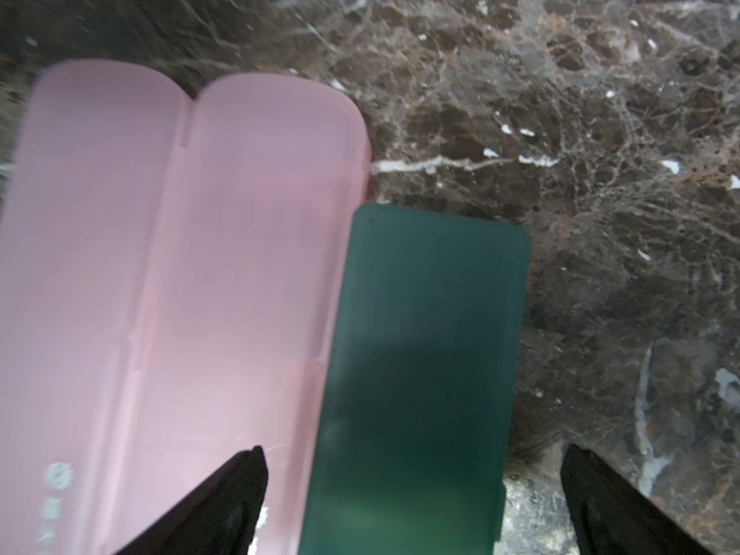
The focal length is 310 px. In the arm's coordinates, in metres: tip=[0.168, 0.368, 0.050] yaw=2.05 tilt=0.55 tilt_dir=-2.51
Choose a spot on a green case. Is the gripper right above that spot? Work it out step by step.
Green case: pixel (407, 490)
Going straight down, the gripper lands at: (415, 443)
Gap right in the picture ≈ -0.003 m
Gap up in the picture ≈ -0.014 m
Picture right, in the arm's axes = (cos(yaw), sin(yaw)) = (cos(2.05), sin(2.05)) = (-0.461, 0.887)
Picture up, in the arm's axes = (-sin(yaw), cos(yaw)) = (-0.887, -0.461)
Move = gap right × picture right + gap up × picture up = -0.003 × (-0.461, 0.887) + (-0.014) × (-0.887, -0.461) = (0.014, 0.004) m
Goal = tip + move = (0.168, 0.368) + (0.014, 0.004) = (0.182, 0.372) m
Distance to move = √(0.014² + 0.004²) = 0.015 m
Lined up (within 0.02 m)? 0.015 < 0.02, so yes
